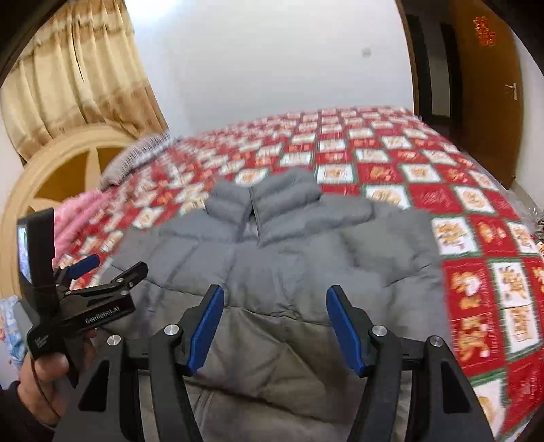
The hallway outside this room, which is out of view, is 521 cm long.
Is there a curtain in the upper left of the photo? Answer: Yes, there is.
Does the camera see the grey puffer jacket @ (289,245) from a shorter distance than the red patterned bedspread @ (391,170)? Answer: yes
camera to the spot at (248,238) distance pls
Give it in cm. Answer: 30.9
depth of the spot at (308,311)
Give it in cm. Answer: 18.4
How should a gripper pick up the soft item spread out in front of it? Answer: Pinch a fold of the fabric gently and lift slowly so that it doesn't snag or slip.
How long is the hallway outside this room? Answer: 521 cm
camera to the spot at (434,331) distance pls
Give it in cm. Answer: 12.5
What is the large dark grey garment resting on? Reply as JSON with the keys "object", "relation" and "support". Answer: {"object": "dark grey garment", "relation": "on", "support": "patterned bedspread"}
